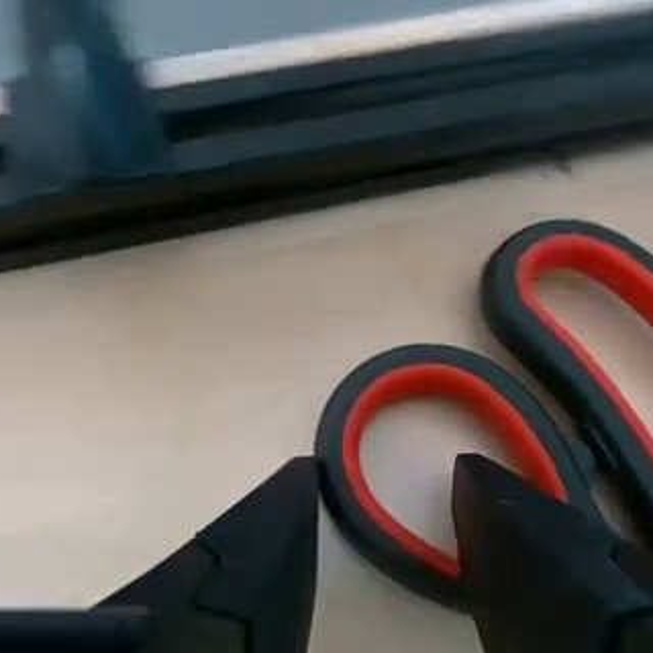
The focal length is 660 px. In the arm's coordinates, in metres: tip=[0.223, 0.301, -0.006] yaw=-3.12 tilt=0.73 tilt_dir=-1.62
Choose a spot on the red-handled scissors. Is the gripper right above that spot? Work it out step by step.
Red-handled scissors: pixel (633, 409)
Going straight down, the gripper lands at: (391, 488)
Gap right in the picture ≈ 0.040 m
Gap up in the picture ≈ 0.012 m
Picture right, in the arm's axes = (cos(yaw), sin(yaw)) = (cos(-3.12), sin(-3.12)) = (-1.000, -0.022)
Picture up, in the arm's axes = (-sin(yaw), cos(yaw)) = (0.022, -1.000)
Move = gap right · picture right + gap up · picture up = 0.040 · (-1.000, -0.022) + 0.012 · (0.022, -1.000) = (-0.040, -0.013) m
Target = tip + move = (0.223, 0.301) + (-0.040, -0.013) = (0.183, 0.288) m
Distance to move = √((-0.040)² + (-0.013)²) = 0.042 m
Lined up (within 0.02 m)? 0.042 ≥ 0.02, so no
